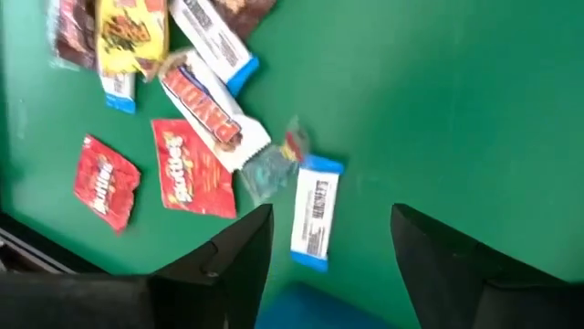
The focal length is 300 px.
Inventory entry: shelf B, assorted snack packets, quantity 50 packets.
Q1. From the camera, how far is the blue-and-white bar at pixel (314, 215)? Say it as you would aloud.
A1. Nine inches.

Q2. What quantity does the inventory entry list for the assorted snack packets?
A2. The entry lists 50 packets.

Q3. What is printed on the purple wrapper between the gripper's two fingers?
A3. The wrapper between the fingers is not purple; it is white with blue ends and dark printing.

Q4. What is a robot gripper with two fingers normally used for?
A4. Grasping and moving objects

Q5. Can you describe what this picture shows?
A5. A black two-fingered gripper is positioned over a green surface scattered with small, colourful wrapped packets, including red, yellow, brown and white ones.

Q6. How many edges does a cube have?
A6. A cube has twelve edges.

